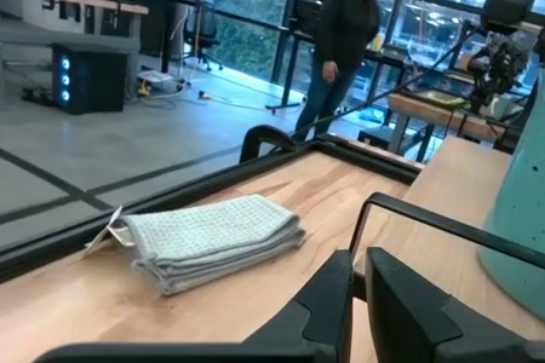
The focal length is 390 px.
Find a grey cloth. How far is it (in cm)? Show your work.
Location: (199, 242)
Edges: (135, 257), (303, 230)
Apparent span = √((303 − 135)² + (257 − 230)²) = 170 px
True span ≈ 18.0 cm
Depth = focal length × true span / apparent span = 390 × 18.0 / 170 = 41.3 cm
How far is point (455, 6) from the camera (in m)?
3.936
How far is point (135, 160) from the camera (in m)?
2.607
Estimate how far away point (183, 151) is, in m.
2.935
